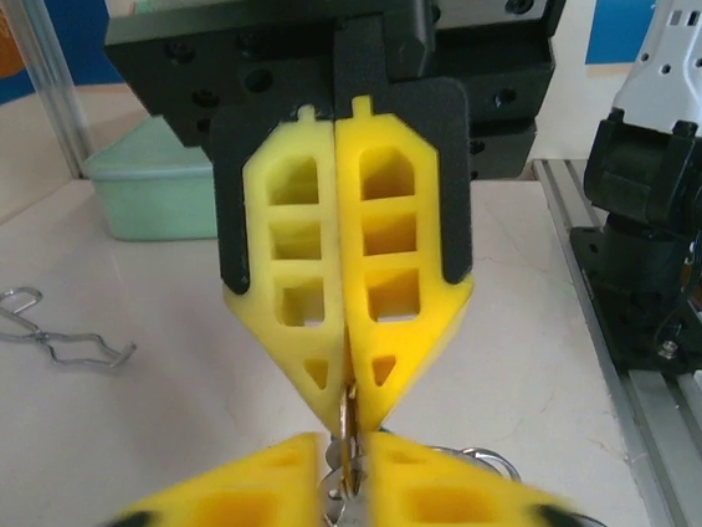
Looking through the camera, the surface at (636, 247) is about 0.383 m away.
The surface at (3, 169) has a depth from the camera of 0.687 m.
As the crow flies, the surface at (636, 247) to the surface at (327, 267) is 0.364 m.
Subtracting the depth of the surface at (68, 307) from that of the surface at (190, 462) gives -0.159 m.
